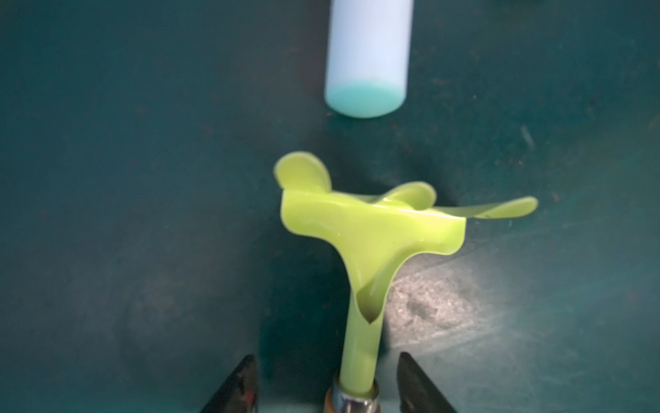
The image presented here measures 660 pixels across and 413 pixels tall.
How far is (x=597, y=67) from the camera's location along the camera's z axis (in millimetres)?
93

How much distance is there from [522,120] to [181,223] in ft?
0.456

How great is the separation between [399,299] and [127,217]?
11.4 centimetres

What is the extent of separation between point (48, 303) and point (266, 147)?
10.8 cm

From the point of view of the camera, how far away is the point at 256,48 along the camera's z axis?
0.087 metres

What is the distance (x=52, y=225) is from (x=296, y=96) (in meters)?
0.106

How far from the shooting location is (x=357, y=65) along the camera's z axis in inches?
2.74

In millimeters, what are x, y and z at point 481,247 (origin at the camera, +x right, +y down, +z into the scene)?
(63, 16, 98)

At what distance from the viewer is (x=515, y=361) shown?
104 millimetres

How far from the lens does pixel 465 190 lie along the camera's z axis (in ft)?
0.313

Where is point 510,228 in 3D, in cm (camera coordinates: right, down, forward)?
(7.4, 0.9, 9.8)

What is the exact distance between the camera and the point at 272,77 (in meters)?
0.088

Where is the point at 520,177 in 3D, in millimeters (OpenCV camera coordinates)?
(77, -11, 96)

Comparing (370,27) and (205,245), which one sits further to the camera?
(205,245)

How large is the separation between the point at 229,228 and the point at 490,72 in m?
0.115

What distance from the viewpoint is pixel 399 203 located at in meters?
0.086

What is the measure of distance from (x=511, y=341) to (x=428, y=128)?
95 mm

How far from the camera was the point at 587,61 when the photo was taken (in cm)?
9.3

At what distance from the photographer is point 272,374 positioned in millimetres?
100

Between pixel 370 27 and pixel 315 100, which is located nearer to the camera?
pixel 370 27
